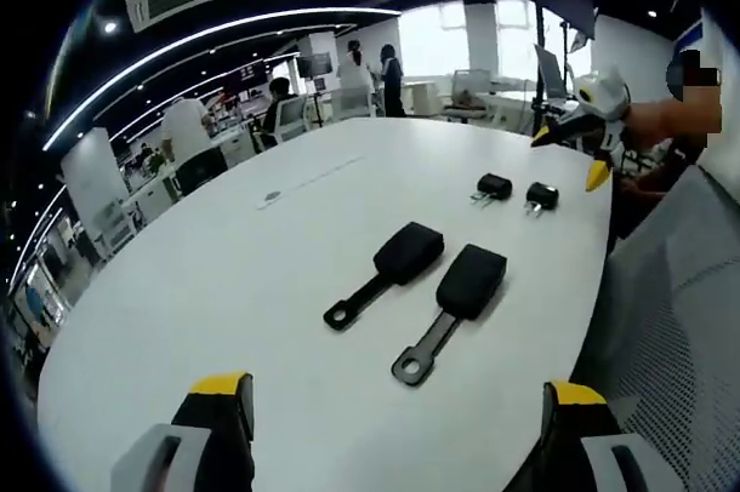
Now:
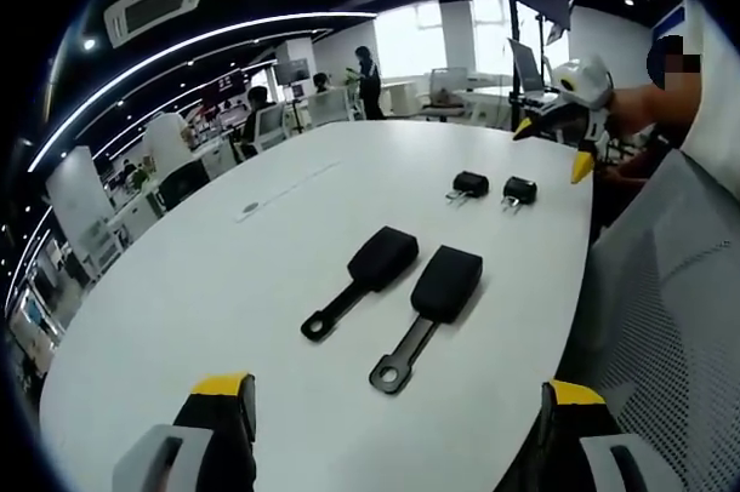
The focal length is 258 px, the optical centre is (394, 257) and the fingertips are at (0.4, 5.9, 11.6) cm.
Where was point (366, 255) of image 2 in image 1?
[392, 248]
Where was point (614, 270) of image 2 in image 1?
[628, 281]
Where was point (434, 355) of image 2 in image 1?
[456, 350]
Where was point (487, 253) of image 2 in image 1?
[510, 254]
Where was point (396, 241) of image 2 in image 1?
[422, 237]
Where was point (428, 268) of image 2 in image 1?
[454, 265]
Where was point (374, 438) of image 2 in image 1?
[392, 429]
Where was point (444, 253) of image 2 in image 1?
[470, 252]
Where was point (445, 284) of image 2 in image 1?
[470, 281]
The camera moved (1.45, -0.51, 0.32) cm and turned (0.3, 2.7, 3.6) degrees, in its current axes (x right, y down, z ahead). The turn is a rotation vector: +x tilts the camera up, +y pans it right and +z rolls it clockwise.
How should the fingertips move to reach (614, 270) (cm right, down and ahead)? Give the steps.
Same point in image 1: (628, 281)
Lens distortion: too large to triangulate
Depth by eye ~ 21.4 cm
Right of the camera ~ 25.0 cm
Down from the camera ~ 1.5 cm
From the fingertips = (right, down, depth) - fingertips = (25.0, 1.5, 21.4) - (0.4, 5.9, 11.6) = (24.6, -4.4, 9.8) cm
Between the fingers? no
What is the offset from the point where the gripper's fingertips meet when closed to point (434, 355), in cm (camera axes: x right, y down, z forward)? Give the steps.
Same point in image 1: (456, 350)
Lens distortion: too large to triangulate
Depth by eye ~ 21.2 cm
Right of the camera ~ 3.5 cm
Down from the camera ~ 8.6 cm
From the fingertips = (right, down, depth) - fingertips = (3.5, 8.6, 21.2) - (0.4, 5.9, 11.6) = (3.1, 2.7, 9.6) cm
Between the fingers? no
